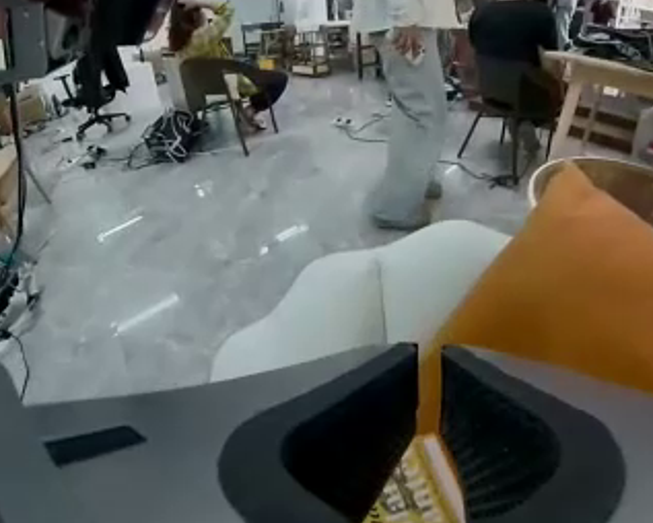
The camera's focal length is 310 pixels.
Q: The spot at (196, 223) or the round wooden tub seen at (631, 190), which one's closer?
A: The round wooden tub seen at (631, 190)
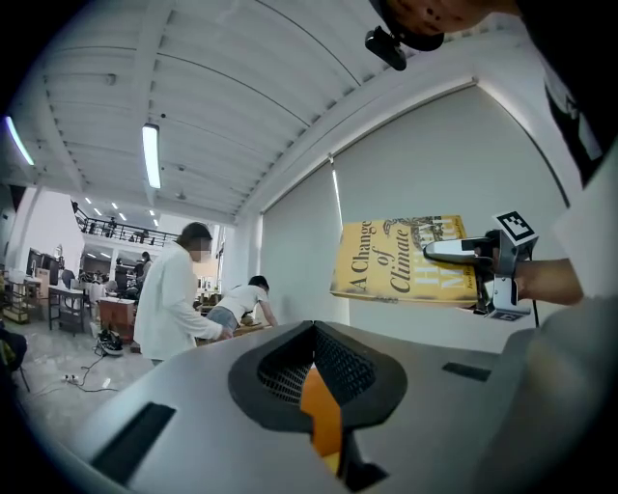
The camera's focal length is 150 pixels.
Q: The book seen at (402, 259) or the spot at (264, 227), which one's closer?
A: The book seen at (402, 259)
